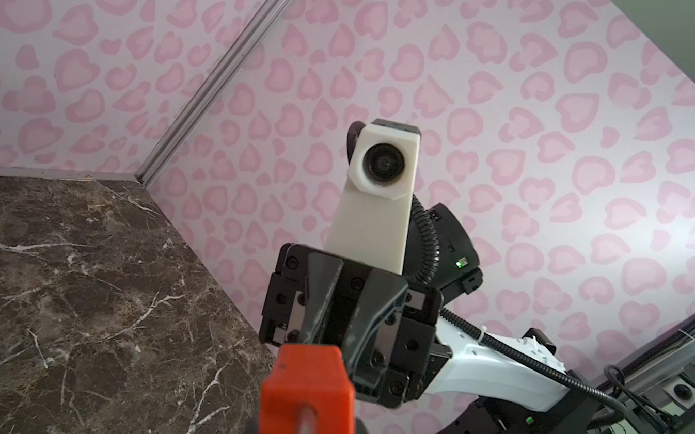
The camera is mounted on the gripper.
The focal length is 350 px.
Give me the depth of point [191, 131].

84.6 centimetres

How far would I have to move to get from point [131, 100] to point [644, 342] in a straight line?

111.5 centimetres

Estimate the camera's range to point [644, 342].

75.6 centimetres

